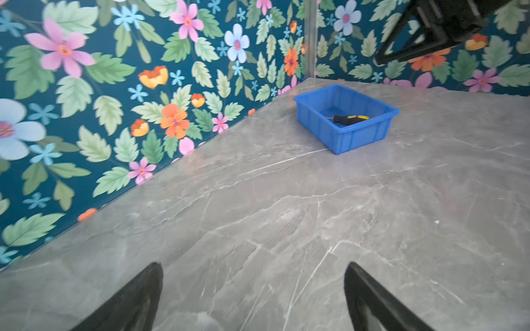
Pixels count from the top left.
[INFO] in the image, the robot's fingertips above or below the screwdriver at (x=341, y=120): below
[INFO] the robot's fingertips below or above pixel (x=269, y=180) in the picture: below
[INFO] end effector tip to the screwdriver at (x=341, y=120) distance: 0.442 m
